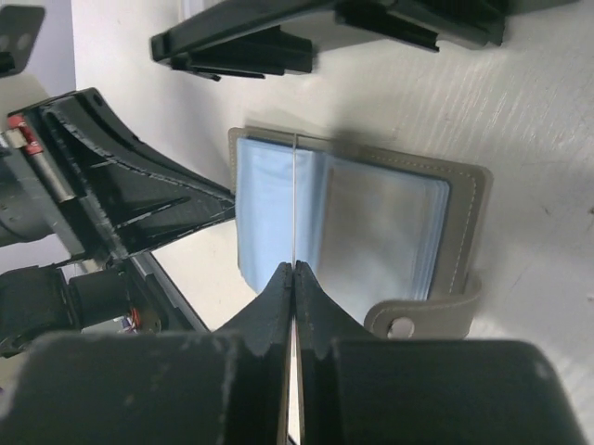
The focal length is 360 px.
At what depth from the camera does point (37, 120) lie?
185 mm

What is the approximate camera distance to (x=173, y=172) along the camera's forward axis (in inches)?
9.00

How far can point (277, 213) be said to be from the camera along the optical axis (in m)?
0.211

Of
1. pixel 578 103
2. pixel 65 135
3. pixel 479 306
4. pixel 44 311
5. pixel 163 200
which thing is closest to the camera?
pixel 578 103

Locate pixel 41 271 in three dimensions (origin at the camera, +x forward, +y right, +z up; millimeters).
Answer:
(382, -277, -53)

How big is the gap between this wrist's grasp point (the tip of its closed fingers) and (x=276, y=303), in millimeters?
53

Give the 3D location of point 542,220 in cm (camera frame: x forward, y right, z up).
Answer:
(12.5, 8.5, 0.1)

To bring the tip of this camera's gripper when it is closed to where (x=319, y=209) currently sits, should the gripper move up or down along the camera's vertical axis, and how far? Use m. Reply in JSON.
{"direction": "up", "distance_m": 0.024}

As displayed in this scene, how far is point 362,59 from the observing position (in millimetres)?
165

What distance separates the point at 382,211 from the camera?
0.562 ft

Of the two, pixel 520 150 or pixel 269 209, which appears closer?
pixel 520 150

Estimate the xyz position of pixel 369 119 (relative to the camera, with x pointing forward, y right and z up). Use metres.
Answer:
(0.170, 0.033, 0.049)

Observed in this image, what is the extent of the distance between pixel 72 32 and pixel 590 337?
0.603 meters

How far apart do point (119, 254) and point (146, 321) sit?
0.220 m

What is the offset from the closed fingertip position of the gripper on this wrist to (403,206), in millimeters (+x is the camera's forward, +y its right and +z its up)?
(14, 49, 25)

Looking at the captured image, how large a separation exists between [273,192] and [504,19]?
0.133m

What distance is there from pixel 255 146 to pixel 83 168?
0.099 metres

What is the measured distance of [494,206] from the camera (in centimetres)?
13.5

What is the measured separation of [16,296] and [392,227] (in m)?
0.382

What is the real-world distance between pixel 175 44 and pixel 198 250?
216 millimetres

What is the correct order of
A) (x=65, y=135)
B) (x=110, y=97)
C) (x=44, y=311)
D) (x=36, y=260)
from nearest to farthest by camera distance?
(x=65, y=135), (x=44, y=311), (x=110, y=97), (x=36, y=260)

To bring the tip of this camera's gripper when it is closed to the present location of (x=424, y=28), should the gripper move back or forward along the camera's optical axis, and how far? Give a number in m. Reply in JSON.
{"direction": "back", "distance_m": 0.044}

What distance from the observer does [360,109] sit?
0.173 m

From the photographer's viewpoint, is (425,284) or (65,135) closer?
(425,284)

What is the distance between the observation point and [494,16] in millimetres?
112

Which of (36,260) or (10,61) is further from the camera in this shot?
(36,260)

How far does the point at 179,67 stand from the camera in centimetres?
13.9
